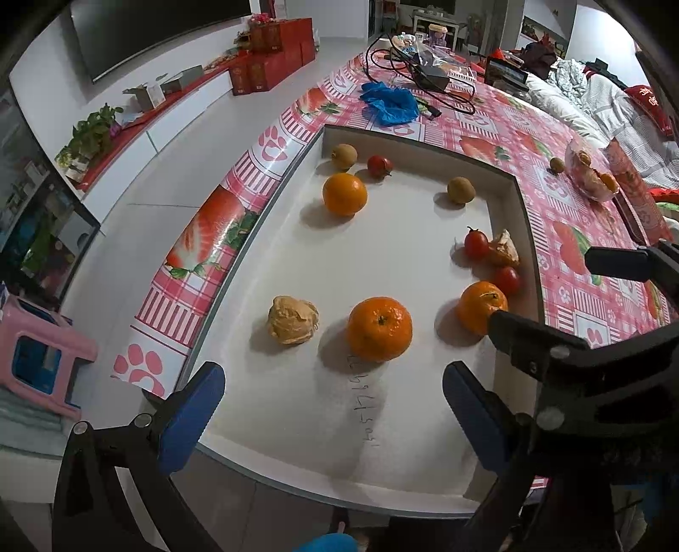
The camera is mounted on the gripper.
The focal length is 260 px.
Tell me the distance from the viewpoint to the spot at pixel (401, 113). 28.9 cm
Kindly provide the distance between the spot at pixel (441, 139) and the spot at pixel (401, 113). 6.7 cm
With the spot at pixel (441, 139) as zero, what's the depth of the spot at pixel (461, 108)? 6.3 cm
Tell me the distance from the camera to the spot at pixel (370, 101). 32.0 cm
